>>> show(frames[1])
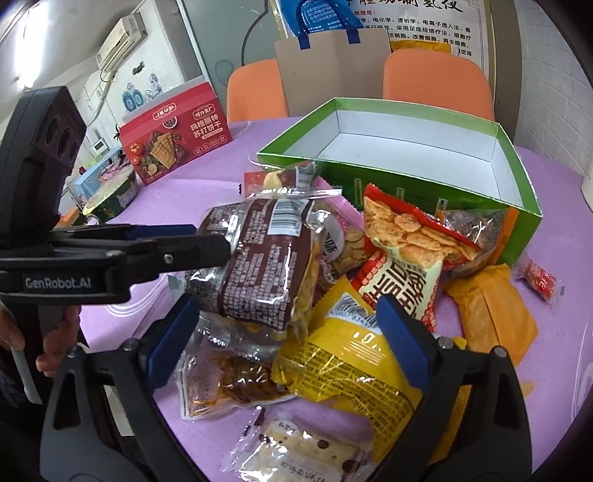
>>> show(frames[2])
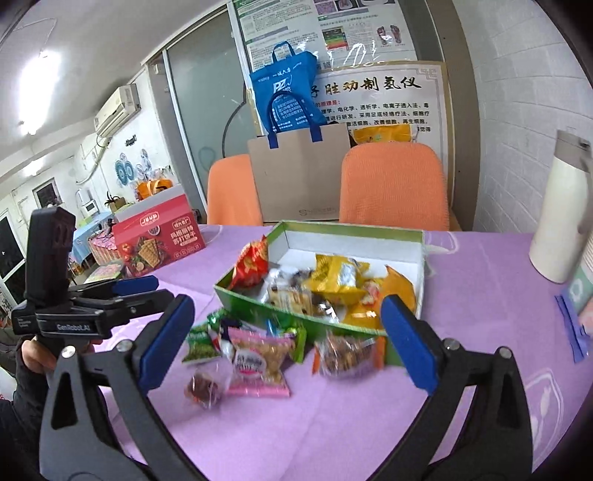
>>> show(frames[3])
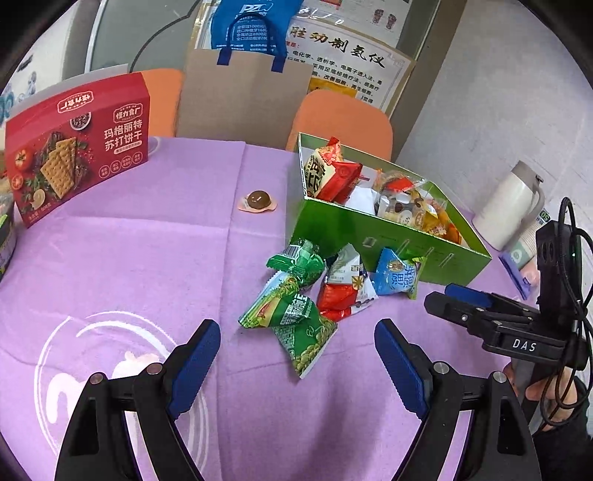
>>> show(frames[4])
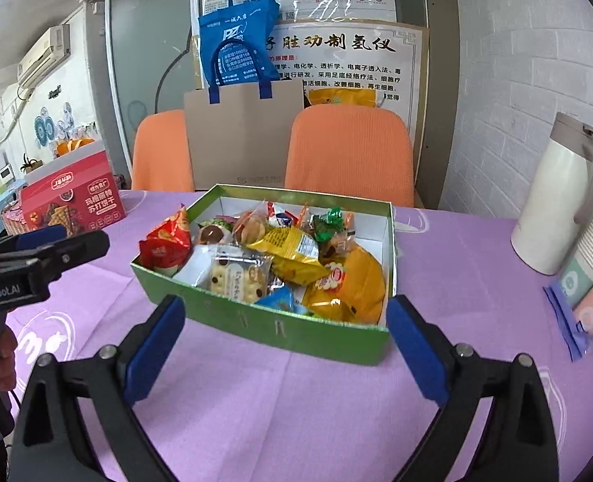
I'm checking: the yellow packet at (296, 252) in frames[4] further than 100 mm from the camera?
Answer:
Yep
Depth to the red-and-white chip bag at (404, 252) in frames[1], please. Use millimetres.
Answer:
Roughly 116 mm.
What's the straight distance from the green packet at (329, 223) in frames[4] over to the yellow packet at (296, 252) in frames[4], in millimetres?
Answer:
About 60 mm, straight-line.
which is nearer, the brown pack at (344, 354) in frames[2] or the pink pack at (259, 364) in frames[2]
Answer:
That's the brown pack.
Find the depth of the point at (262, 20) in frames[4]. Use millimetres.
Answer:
About 622 mm from the camera.
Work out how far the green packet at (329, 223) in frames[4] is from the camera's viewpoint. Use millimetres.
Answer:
Looks like 295 mm.
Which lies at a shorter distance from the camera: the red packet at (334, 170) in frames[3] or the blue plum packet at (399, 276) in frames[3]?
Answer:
Closer: the red packet
